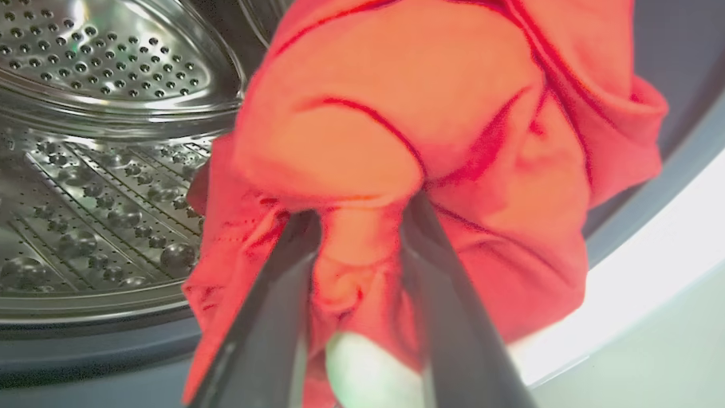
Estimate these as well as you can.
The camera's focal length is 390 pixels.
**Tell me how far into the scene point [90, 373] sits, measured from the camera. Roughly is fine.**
About 0.18 m from the camera.

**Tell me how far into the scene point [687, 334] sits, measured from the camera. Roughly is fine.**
About 0.52 m from the camera.

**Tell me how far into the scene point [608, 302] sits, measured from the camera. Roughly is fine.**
About 0.22 m from the camera.

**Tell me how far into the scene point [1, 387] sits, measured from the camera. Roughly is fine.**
About 0.16 m from the camera.

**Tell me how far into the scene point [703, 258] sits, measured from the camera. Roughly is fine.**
About 0.20 m from the camera.

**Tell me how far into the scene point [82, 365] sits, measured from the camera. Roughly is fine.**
About 0.18 m from the camera.

